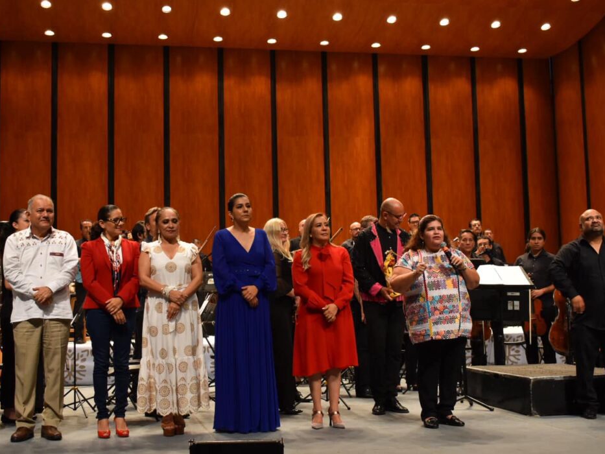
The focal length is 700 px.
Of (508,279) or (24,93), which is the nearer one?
(508,279)

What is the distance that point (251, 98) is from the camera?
38.1 feet

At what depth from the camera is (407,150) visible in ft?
39.4

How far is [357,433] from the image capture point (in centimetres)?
451

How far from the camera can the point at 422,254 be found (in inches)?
189

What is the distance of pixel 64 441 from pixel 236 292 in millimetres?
1419

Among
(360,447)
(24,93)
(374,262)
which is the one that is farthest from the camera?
(24,93)

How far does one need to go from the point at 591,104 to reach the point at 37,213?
971 centimetres

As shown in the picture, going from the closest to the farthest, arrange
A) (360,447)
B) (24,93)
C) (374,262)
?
(360,447), (374,262), (24,93)

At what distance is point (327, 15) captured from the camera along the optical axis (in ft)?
34.5

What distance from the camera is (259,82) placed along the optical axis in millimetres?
11662

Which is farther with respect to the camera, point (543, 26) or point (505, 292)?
point (543, 26)

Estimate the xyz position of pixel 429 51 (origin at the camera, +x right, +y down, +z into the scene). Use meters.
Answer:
(2.18, -3.02, 12.07)

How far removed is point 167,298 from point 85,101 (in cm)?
752

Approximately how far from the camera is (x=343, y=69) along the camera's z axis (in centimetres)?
1198

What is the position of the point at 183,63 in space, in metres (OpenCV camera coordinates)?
(-1.96, -2.70, 11.48)

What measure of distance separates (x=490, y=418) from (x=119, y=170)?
7721 millimetres

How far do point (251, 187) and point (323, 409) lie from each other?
633cm

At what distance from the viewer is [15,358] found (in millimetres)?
4412

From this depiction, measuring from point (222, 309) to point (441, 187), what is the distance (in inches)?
320

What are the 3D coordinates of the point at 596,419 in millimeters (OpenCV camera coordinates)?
(2082, 1366, 5007)

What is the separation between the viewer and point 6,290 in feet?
16.6
